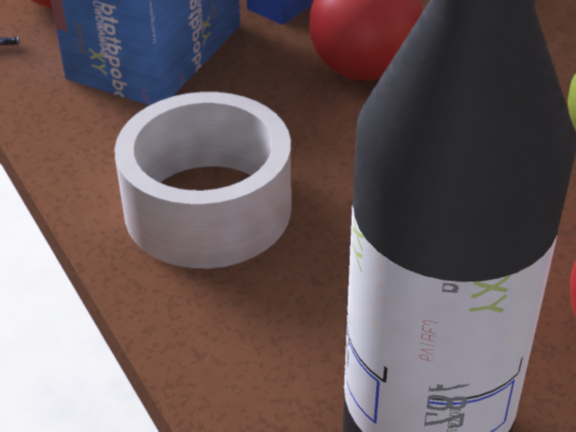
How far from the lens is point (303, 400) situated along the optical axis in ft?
1.694

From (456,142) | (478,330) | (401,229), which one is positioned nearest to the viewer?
(456,142)

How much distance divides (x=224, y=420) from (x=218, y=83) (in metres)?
0.272

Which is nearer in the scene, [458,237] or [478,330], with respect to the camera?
[458,237]

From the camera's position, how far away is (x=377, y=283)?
0.389 m

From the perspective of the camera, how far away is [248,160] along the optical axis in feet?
2.070

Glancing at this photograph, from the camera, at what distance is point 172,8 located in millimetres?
659

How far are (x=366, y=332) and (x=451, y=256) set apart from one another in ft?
0.216

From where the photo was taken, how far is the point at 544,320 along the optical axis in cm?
55.2

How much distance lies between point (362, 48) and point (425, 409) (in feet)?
1.000

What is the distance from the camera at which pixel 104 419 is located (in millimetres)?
1594

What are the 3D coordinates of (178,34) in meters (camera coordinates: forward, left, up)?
(0.676, 0.070, 0.115)

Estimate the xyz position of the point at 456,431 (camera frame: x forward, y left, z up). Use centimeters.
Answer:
(42.7, -6.8, -8.7)

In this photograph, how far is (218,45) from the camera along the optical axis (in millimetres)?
733

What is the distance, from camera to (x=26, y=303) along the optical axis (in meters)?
1.766

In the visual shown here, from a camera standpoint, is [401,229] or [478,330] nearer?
[401,229]

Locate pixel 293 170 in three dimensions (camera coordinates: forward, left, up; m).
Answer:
(0.641, -0.004, 0.027)

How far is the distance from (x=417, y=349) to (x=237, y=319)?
175mm

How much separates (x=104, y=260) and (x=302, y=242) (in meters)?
0.110

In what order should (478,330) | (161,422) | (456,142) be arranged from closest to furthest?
1. (456,142)
2. (478,330)
3. (161,422)

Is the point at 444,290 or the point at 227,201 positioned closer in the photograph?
the point at 444,290

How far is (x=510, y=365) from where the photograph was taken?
0.411 meters

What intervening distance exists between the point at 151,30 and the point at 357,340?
0.295 meters
